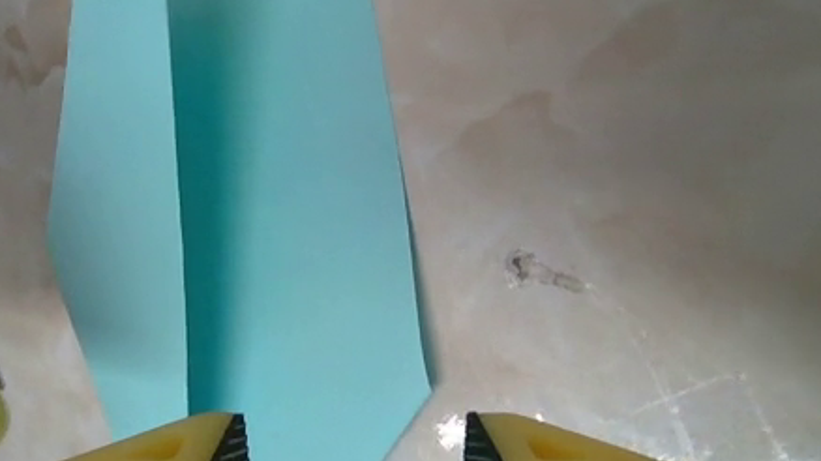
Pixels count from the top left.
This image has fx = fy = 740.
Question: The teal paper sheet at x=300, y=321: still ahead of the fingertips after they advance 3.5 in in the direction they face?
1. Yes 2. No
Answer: 2

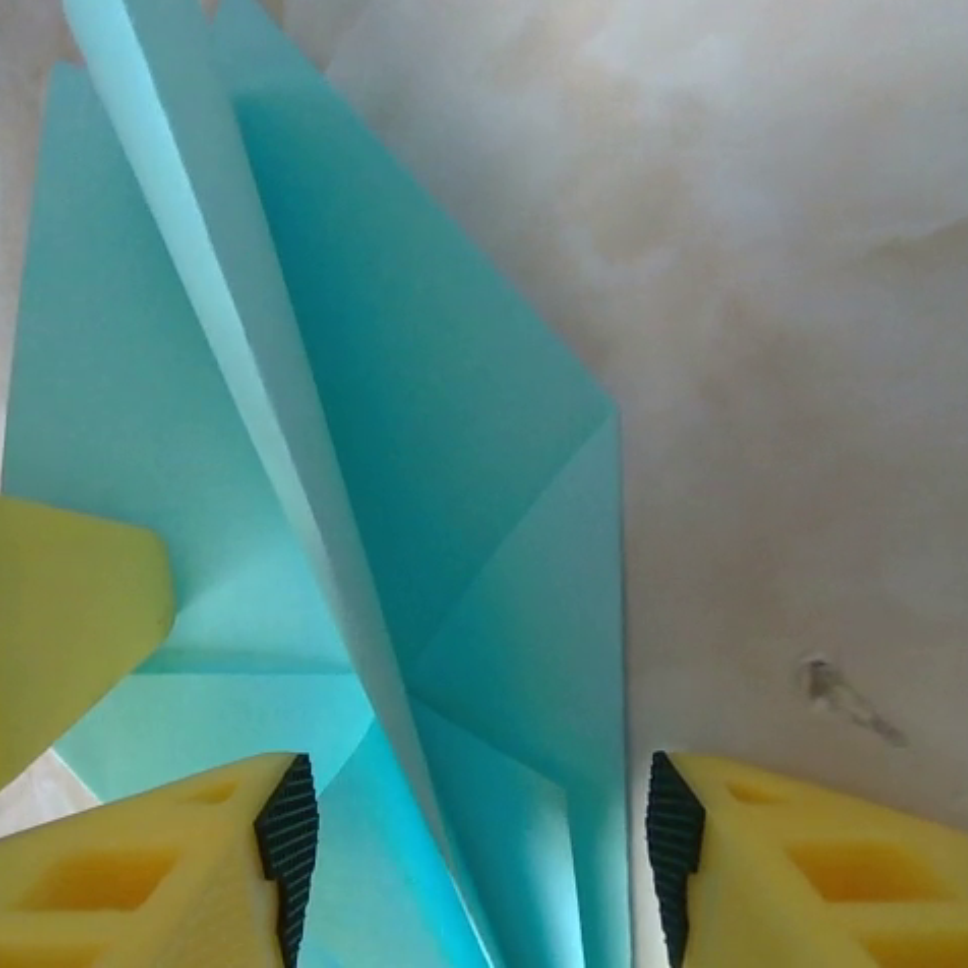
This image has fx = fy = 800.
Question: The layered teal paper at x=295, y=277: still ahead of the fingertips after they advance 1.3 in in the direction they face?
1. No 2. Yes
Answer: 2

